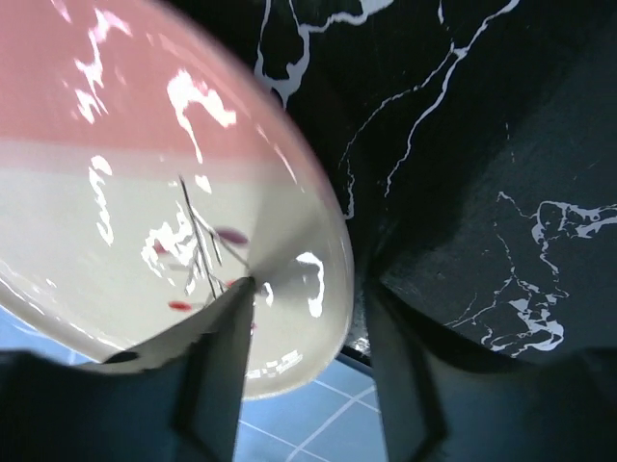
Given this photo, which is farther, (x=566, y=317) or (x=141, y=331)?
(x=141, y=331)

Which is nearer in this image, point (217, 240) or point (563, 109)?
point (563, 109)

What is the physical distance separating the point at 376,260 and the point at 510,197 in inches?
2.04

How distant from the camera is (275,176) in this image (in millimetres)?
125

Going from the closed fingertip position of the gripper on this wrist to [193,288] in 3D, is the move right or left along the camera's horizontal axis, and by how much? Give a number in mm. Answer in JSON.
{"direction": "left", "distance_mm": 52}

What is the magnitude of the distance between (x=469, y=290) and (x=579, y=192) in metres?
0.051

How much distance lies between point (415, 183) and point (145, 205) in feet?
0.338

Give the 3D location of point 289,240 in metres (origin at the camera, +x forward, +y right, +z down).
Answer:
(0.138, -0.008, 0.002)

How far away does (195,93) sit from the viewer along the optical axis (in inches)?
4.55

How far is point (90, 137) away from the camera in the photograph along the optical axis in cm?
13.6

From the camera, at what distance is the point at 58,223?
0.169m

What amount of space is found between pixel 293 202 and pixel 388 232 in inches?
1.46

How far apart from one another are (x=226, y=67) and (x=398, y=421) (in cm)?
10.7

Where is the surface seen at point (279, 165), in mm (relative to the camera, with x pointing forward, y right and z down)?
(122, -11, -23)

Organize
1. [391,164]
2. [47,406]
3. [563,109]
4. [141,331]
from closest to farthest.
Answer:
[47,406] < [563,109] < [391,164] < [141,331]

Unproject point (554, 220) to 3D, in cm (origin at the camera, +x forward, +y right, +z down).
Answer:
(12.0, 7.8, -0.5)

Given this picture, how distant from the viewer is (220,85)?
0.112 metres

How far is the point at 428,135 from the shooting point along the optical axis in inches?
4.49

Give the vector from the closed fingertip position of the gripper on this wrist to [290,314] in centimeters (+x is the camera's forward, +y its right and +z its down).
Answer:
(1.3, -0.8, 1.5)

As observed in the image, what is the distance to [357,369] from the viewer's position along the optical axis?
189 mm

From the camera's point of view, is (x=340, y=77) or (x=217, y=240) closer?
(x=340, y=77)

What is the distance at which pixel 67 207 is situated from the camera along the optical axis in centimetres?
16.1

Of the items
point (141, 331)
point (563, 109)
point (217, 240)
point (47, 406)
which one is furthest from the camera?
point (141, 331)

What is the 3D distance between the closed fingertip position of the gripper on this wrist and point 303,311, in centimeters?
1.6

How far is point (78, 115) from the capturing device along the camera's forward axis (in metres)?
0.131

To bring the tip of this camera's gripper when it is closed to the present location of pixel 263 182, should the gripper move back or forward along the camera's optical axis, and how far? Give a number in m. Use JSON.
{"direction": "back", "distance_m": 0.022}

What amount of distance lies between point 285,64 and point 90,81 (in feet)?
0.215
